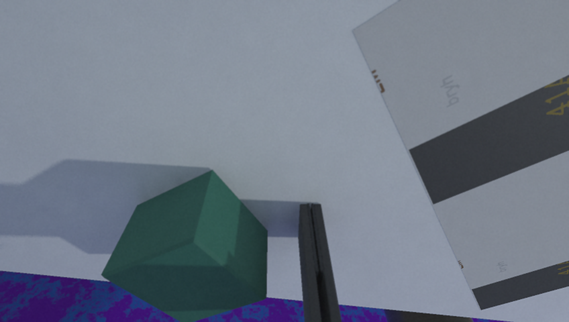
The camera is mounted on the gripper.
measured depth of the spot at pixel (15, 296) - 40.9 centimeters
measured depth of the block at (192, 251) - 8.8 centimeters
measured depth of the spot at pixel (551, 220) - 13.8 centimeters
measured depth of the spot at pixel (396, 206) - 12.9 centimeters
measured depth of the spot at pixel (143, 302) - 44.6 centimeters
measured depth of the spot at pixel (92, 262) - 14.6 centimeters
